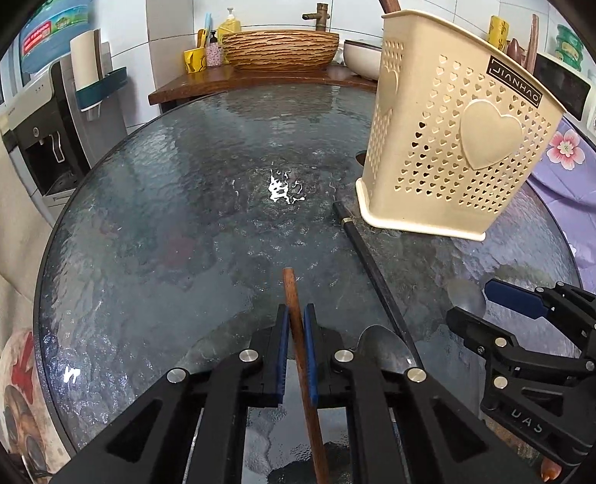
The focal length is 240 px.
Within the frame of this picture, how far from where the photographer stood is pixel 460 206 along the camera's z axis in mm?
151

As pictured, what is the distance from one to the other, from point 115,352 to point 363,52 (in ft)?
2.604

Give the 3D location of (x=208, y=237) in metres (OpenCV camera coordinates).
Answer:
(-0.066, -0.004, 0.164)

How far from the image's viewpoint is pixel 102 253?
0.149 metres

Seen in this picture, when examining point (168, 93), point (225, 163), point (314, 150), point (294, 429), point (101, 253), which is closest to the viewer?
point (294, 429)

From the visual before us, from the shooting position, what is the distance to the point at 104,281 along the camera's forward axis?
0.133 m

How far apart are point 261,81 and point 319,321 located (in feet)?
2.072

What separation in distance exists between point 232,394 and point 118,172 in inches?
11.75

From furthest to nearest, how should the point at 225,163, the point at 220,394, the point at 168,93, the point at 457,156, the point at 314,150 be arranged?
1. the point at 168,93
2. the point at 314,150
3. the point at 225,163
4. the point at 457,156
5. the point at 220,394

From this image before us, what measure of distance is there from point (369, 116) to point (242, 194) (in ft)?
0.943

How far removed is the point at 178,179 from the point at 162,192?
2.2 cm

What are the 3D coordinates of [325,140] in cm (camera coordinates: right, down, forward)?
(3.4, -12.5, 26.9)

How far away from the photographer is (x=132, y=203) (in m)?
0.188

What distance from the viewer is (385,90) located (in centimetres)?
12.2

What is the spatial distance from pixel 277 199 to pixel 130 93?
0.791m

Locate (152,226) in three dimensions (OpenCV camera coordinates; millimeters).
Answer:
(-121, -14, 170)

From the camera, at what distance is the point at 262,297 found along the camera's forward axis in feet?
0.451

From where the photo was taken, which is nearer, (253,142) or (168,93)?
(253,142)

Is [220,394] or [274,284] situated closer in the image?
[220,394]

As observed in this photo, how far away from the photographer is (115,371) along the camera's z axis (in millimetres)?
95

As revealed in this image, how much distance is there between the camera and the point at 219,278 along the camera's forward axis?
144 mm

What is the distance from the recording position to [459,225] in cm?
16.8

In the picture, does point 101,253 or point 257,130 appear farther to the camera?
point 257,130
